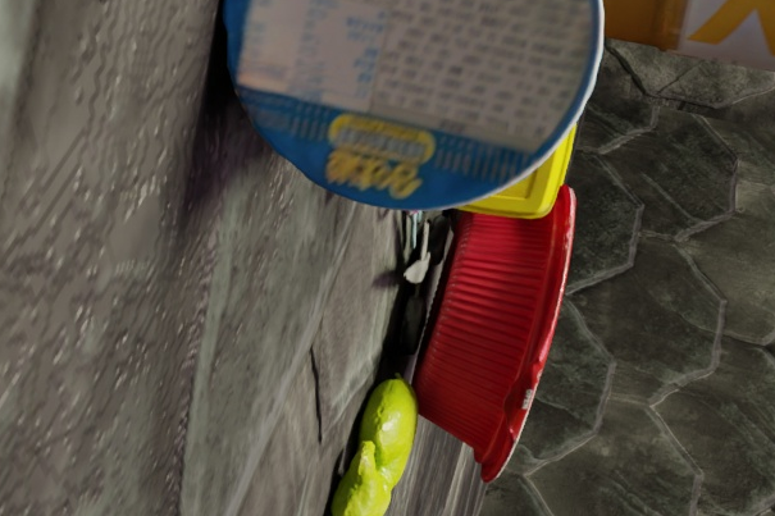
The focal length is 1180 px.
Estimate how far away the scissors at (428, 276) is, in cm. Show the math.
Opposite edges: (431, 214), (408, 357)
True span across the view ~ 8.6 cm
Span in pixels = sqrt((431 - 408)**2 + (357 - 214)**2) = 145 px
Depth = focal length * true span / span in pixels = 1180 * 8.6 / 145 = 70.0 cm
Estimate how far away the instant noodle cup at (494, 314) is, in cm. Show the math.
Opposite edges: (566, 184), (485, 482)
True span across the view ~ 19.6 cm
Span in pixels = sqrt((566 - 485)**2 + (482 - 184)**2) = 309 px
Depth = focal length * true span / span in pixels = 1180 * 19.6 / 309 = 74.8 cm
